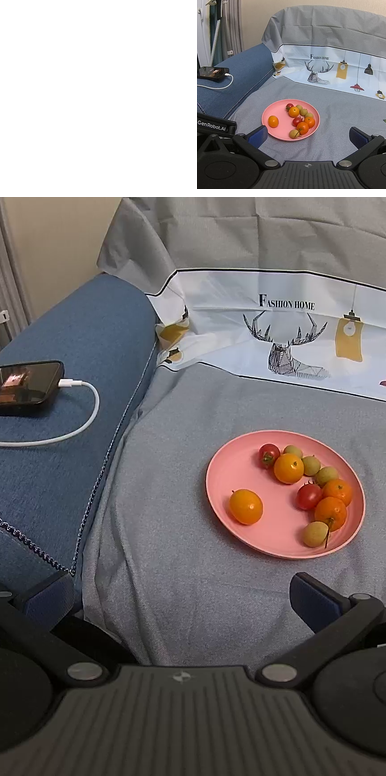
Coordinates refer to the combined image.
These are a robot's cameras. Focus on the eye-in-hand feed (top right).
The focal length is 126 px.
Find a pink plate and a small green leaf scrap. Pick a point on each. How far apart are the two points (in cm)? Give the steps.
Pink plate: pixel (276, 109), depth: about 46.9 cm
Small green leaf scrap: pixel (385, 121), depth: about 45.4 cm
Difference across the image: about 45.2 cm
Depth difference = 46.9 - 45.4 = 1.5 cm
Straight-line distance = sqrt(difference across the image^2 + depth difference^2) = sqrt(45.2^2 + 1.5^2) = 45.2 cm
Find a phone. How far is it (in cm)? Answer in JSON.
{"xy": [211, 73], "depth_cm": 34.7}
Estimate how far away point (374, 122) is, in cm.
44.9
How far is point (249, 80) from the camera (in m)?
0.508
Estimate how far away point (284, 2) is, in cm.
74.8
